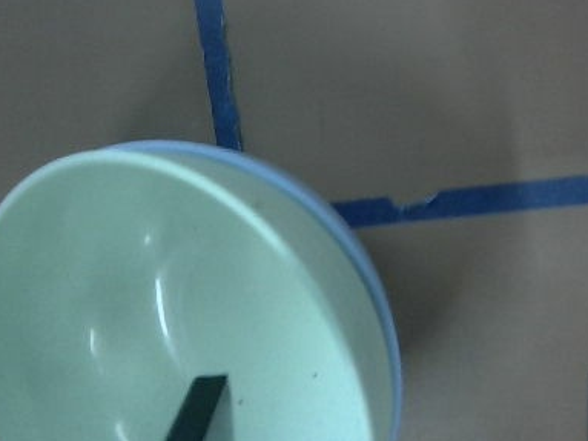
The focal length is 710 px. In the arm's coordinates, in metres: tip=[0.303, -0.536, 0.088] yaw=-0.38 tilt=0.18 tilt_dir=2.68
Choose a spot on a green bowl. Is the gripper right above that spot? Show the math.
Green bowl: at (142, 268)
Going straight down, the gripper lands at: (437, 288)
Offset right in the image ≈ -0.103 m
Offset up in the image ≈ 0.008 m
Image right, in the arm's axes = (cos(yaw), sin(yaw)) = (cos(-0.38), sin(-0.38)) = (0.929, -0.371)
Image up, in the arm's axes = (-sin(yaw), cos(yaw)) = (0.371, 0.929)
Move = offset right · image right + offset up · image up = -0.103 · (0.929, -0.371) + 0.008 · (0.371, 0.929) = (-0.093, 0.046) m
Goal = tip + move = (0.303, -0.536) + (-0.093, 0.046) = (0.210, -0.490) m
Length of the move = √((-0.093)² + 0.046²) = 0.104 m
Lined up (within 0.02 m)? 0.104 ≥ 0.02, so no
